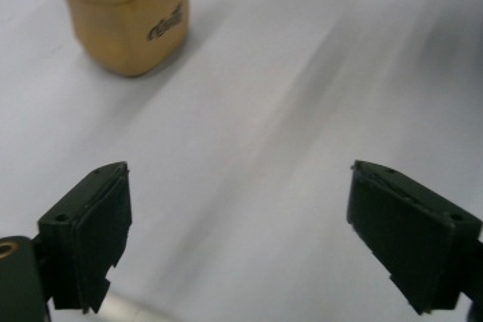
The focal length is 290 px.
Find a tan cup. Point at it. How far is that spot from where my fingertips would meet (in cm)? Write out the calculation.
Where the fingertips would meet: pixel (233, 180), depth ≈ 11.4 cm
Tan cup: pixel (129, 30), depth ≈ 17.5 cm
Ahead = object depth - fingertip depth = 17.5 - 11.4 = 6.1 cm
Right of the fingertips ≈ -5.7 cm
Down from the fingertips ≈ -8.7 cm
Straight-line distance = √(ahead² + right² + down²) = √(6.1² + (-5.7)² + (-8.7)²) = 12.1 cm
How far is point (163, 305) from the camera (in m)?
0.157
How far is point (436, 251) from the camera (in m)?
0.065
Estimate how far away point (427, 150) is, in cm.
19.3
